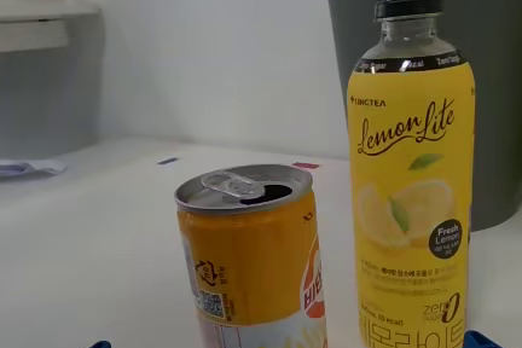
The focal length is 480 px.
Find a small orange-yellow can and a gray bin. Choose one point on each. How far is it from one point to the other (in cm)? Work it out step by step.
Small orange-yellow can: pixel (259, 320), depth ≈ 17.1 cm
Gray bin: pixel (509, 61), depth ≈ 36.1 cm
Difference in the image plane ≈ 23.8 cm
Depth difference = 36.1 - 17.1 = 19.0 cm
Distance = √(difference in the image plane² + depth difference²) = √(23.8² + 19.0²) = 30.5 cm
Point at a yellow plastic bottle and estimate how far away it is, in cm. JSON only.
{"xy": [412, 202], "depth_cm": 23.1}
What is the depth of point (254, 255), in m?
0.162
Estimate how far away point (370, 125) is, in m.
0.226
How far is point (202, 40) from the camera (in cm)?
79.3
